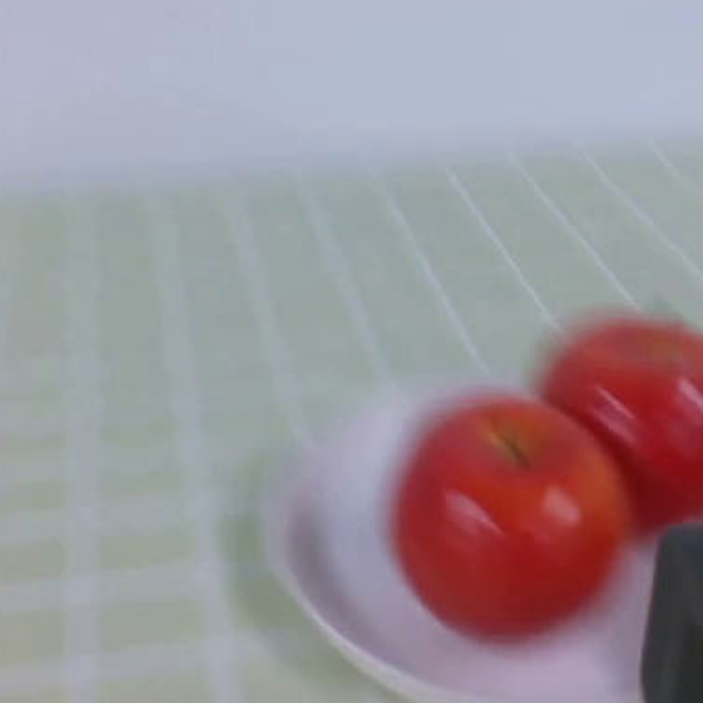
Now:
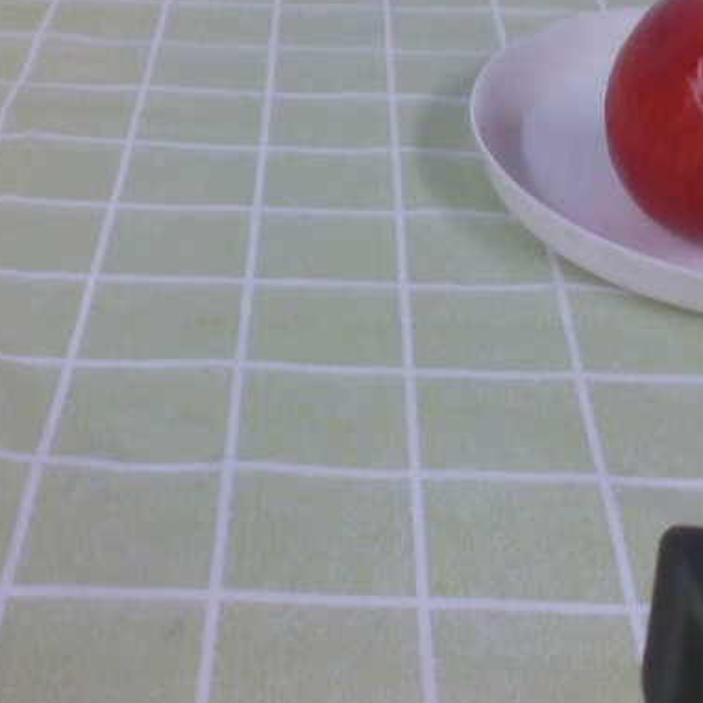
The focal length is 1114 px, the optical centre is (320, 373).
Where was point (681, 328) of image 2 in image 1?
out of view
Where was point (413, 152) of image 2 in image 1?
[223, 569]
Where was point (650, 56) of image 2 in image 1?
[412, 494]
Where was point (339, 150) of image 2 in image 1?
[153, 578]
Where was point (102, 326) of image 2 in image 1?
out of view
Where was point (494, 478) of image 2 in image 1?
out of view
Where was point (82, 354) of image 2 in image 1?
out of view
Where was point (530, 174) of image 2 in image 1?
[333, 580]
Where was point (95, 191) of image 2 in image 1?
out of view
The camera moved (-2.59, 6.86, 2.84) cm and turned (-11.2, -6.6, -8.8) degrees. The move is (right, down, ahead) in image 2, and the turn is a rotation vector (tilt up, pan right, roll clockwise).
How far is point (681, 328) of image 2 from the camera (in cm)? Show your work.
Match in image 1: out of view, so can't triangulate
Depth by eye ≈ 33.0 cm
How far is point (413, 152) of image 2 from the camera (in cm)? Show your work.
Match in image 1: (223, 569)
Lens distortion: small
Without the rotation = (223, 569) rotated by (11.2, 6.6, 8.8) degrees = (340, 342)
Parallax in y = 342 - 152 = 190 px
Pixels from centre = 342 - 373 = -31 px
Depth = (focal length * move down - pixels from centre * move ahead) / parallax = (1114 * 6.86 - (-31) * 2.84) / 190 = (7642.04 - (-88.04)) / 190 = 7730.08 / 190 = 40.7 cm
